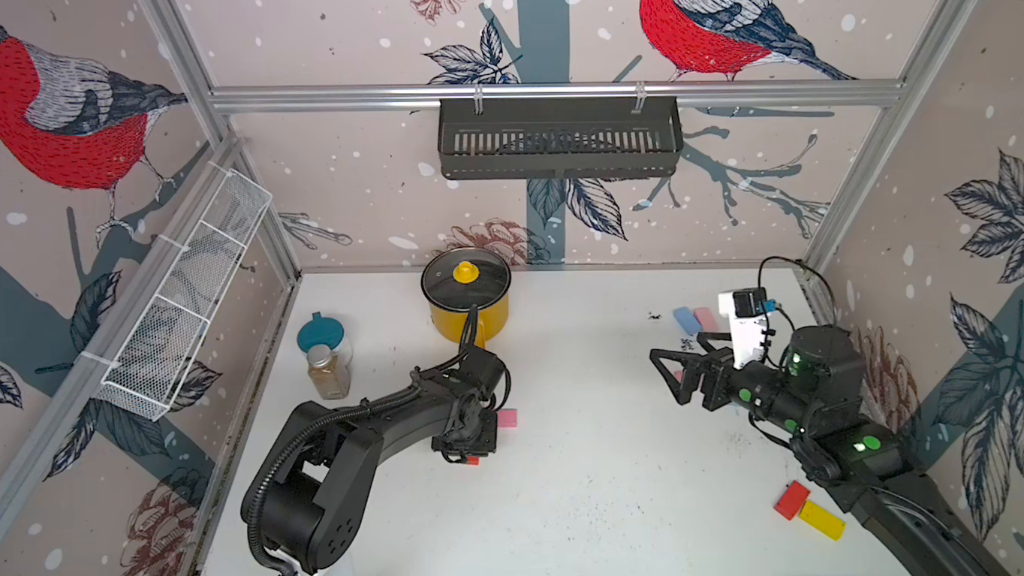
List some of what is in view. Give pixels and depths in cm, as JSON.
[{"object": "glass lid yellow knob", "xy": [459, 278], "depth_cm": 103.5}, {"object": "brown spice jar", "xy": [327, 370], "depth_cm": 96.2}]
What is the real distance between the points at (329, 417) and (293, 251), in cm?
83.2
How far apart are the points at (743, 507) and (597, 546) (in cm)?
25.3
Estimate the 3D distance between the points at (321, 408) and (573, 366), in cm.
60.2
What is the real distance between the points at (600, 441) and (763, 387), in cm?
39.2
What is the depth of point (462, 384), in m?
0.717
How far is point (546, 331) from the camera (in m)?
1.120
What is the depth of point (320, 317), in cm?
105.8
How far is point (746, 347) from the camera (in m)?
0.641
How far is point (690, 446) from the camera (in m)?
0.958
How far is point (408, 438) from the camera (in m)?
0.598
